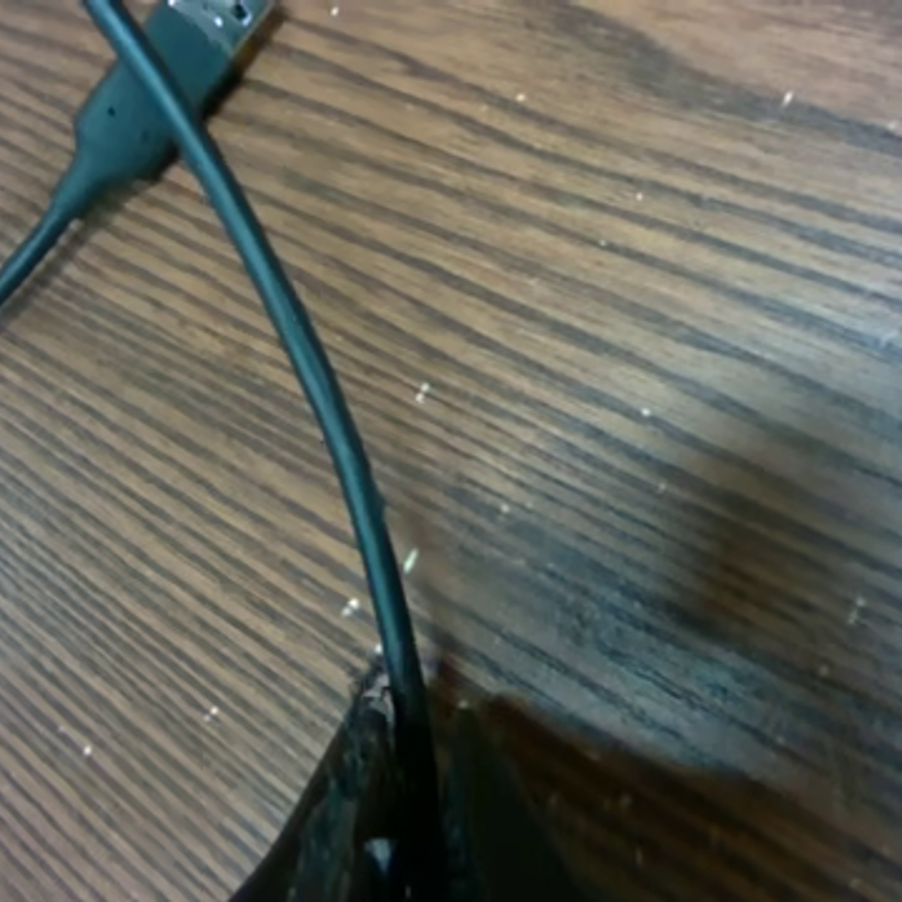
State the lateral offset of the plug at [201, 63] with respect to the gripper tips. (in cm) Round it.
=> 4 cm left
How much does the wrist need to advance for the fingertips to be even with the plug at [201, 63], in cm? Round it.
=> 7 cm
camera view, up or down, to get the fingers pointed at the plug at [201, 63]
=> up
